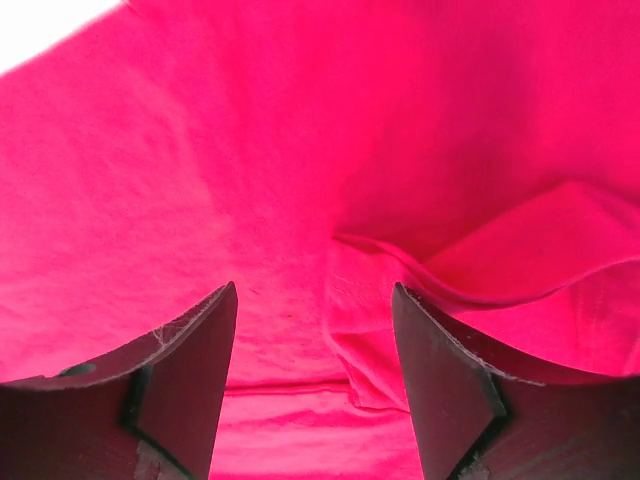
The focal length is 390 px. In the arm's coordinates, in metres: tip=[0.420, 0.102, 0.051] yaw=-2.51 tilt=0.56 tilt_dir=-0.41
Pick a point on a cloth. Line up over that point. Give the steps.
Cloth: pixel (316, 154)
Where the gripper would land: (331, 266)
Gap right in the picture ~ -0.009 m
Gap up in the picture ~ 0.046 m
Picture right, in the arm's axes = (cos(yaw), sin(yaw)) = (cos(-2.51), sin(-2.51)) = (-0.807, -0.590)
Picture up, in the arm's axes = (-sin(yaw), cos(yaw)) = (0.590, -0.807)
Move = gap right * picture right + gap up * picture up = -0.009 * (-0.807, -0.590) + 0.046 * (0.590, -0.807) = (0.034, -0.032) m
Target = tip + move = (0.420, 0.102) + (0.034, -0.032) = (0.454, 0.070) m
Distance to move = sqrt(0.034**2 + (-0.032)**2) = 0.047 m
Lined up before moving (within 0.02 m)? 0.047 >= 0.02, so no
